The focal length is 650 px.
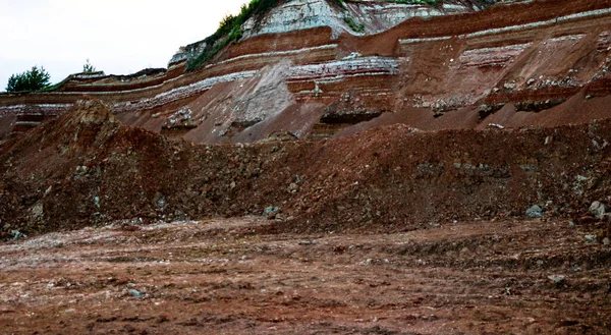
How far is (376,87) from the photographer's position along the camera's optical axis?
88.2 feet

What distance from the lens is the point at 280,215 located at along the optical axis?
14.8 m

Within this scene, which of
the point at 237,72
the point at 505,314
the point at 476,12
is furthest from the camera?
the point at 237,72

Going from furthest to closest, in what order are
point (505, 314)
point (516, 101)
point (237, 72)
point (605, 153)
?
point (237, 72) → point (516, 101) → point (605, 153) → point (505, 314)

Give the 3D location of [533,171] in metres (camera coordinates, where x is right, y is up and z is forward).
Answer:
(5.06, -0.09, 14.34)

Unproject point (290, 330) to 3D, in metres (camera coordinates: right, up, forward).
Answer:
(-0.16, -1.78, 7.06)

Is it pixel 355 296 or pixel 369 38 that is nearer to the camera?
pixel 355 296

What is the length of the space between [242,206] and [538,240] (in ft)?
25.6

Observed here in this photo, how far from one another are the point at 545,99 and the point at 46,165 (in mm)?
15670

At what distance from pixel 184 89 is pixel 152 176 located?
1907cm

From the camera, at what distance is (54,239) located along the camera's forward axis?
1426 centimetres

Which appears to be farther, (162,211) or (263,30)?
(263,30)

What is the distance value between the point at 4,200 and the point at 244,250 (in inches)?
320

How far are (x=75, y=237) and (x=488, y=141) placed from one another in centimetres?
963

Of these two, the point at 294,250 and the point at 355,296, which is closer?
the point at 355,296

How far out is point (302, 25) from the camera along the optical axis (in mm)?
31641

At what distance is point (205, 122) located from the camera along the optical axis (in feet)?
101

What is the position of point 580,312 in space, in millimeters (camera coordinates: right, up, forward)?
(3158, -1658, 7398)

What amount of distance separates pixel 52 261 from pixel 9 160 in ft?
32.0

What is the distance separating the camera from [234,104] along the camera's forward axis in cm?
3027

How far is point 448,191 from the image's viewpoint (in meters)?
14.2

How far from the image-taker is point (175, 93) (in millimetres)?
36562

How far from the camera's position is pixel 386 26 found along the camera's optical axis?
113 ft
